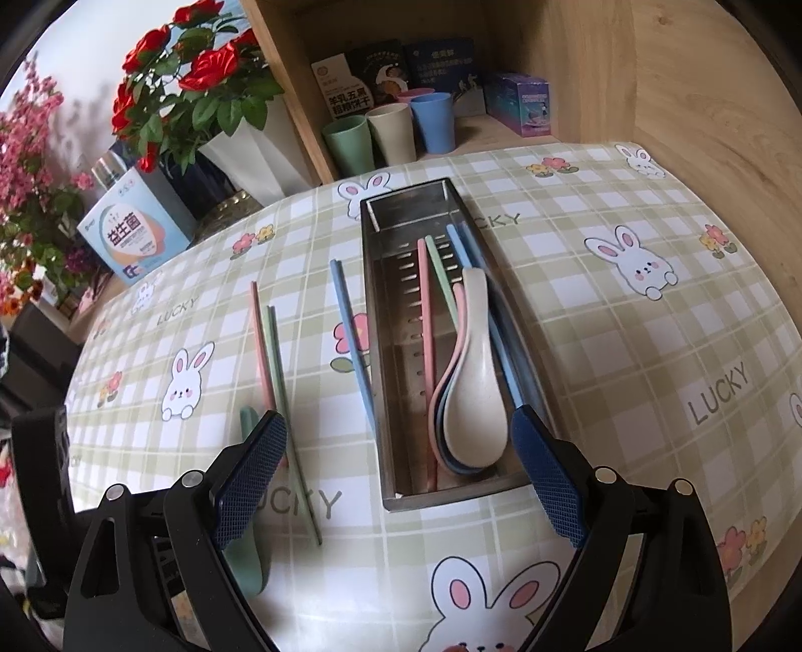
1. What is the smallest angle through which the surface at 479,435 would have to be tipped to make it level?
9°
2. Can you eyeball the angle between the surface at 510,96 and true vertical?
0°
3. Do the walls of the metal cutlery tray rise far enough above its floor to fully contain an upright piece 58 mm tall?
no
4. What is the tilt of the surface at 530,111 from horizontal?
90°
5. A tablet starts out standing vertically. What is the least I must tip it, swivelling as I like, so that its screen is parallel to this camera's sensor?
51°
